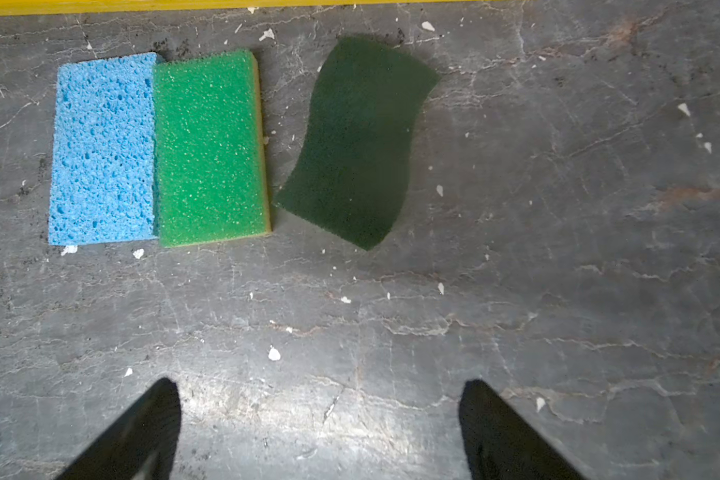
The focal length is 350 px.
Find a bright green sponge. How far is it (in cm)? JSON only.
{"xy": [211, 149], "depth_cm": 22.1}
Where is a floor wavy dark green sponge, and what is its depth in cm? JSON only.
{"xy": [356, 143], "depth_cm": 20.5}
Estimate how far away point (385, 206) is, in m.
0.201
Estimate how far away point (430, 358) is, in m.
0.208
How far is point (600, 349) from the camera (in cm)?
19.9
